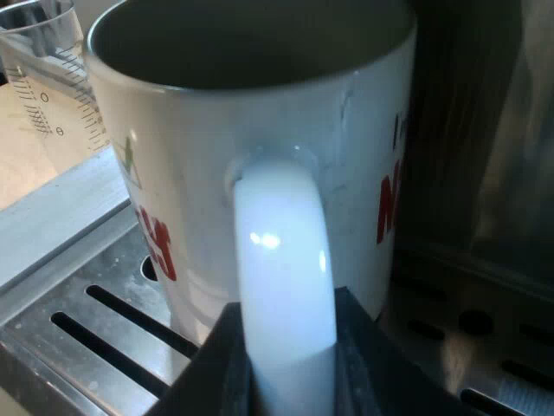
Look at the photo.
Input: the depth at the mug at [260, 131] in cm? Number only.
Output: 10.8
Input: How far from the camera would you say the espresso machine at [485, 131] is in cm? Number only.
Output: 15.6
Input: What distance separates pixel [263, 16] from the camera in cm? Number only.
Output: 16.3
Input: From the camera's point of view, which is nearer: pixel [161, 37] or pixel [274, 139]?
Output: pixel [274, 139]
